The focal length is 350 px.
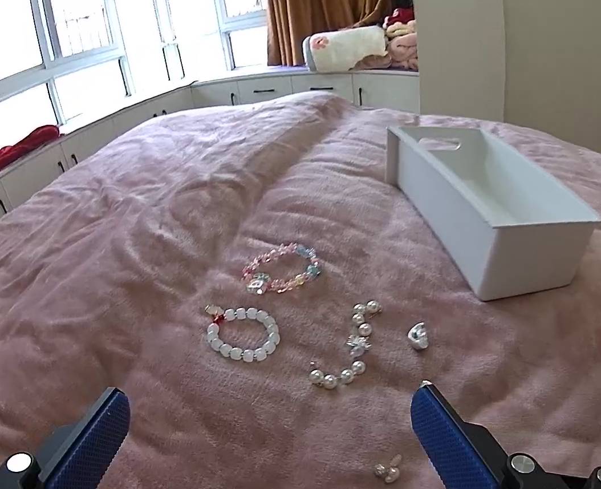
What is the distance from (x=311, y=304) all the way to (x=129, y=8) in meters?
3.028

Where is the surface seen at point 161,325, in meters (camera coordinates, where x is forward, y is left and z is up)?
(0.318, 0.137, -0.078)

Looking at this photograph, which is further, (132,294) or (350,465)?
(132,294)

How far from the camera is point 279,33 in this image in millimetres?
2155

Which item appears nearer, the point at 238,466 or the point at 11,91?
the point at 238,466

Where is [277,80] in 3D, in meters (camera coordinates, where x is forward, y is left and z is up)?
(1.919, 0.116, 0.980)

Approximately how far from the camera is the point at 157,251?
395 mm

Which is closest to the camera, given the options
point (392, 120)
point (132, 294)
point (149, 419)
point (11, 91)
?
point (149, 419)

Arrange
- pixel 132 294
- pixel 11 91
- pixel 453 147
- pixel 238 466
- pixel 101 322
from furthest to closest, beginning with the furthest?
pixel 11 91 > pixel 453 147 > pixel 132 294 > pixel 101 322 > pixel 238 466

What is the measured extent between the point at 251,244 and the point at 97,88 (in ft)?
8.127

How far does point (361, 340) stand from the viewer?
0.979 feet

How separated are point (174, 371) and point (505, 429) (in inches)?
11.36

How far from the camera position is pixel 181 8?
240.5 centimetres

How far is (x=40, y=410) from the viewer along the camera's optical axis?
0.215 metres

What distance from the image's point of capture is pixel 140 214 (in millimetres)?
487

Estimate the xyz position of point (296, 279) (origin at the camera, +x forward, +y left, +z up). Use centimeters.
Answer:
(35.8, 0.4, -3.6)

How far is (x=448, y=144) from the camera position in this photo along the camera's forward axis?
0.563m

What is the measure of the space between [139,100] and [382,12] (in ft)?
5.051

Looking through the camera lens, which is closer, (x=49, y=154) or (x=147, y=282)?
(x=147, y=282)

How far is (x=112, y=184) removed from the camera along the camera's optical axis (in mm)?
730

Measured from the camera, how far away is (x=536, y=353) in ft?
0.908

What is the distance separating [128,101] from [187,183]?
71.62 inches

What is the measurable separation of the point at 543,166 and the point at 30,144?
183.3 cm
